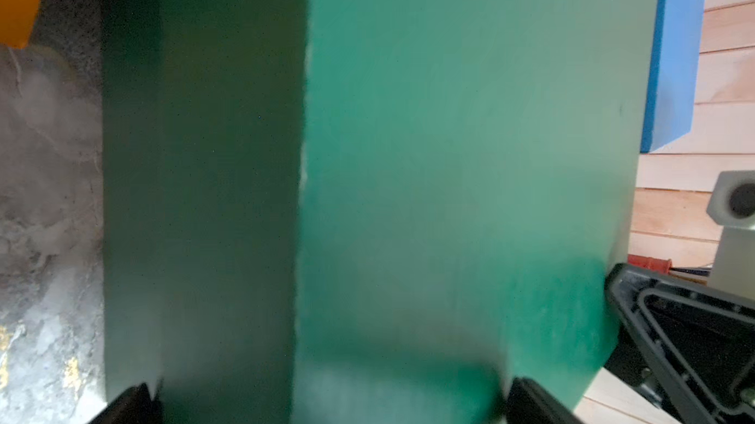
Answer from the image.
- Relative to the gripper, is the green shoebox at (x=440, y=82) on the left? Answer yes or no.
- no
